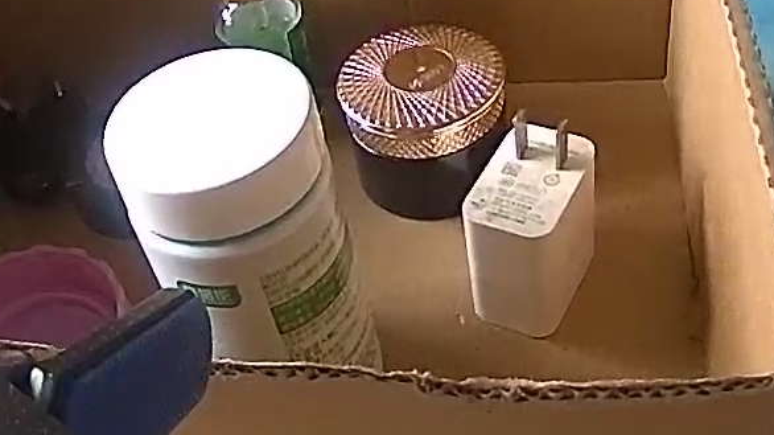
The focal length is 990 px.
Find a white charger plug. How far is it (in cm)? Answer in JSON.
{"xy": [528, 234], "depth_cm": 27.5}
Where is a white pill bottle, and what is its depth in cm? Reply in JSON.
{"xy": [241, 204], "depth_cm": 21.3}
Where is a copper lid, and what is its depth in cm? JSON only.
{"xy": [425, 109], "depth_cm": 32.6}
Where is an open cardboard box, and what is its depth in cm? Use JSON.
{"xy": [753, 109], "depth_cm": 21.3}
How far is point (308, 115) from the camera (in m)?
0.23
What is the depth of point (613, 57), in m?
0.39
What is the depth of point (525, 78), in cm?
40.1
